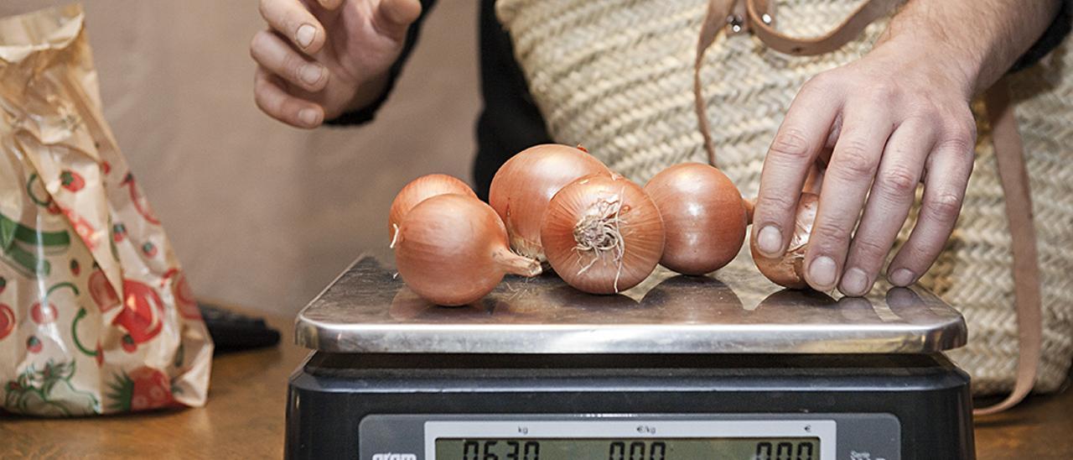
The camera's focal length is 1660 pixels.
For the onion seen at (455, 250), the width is 0.054 m.
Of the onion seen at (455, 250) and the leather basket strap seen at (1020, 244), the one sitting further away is the leather basket strap.
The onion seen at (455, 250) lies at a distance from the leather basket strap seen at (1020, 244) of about 0.401 m.
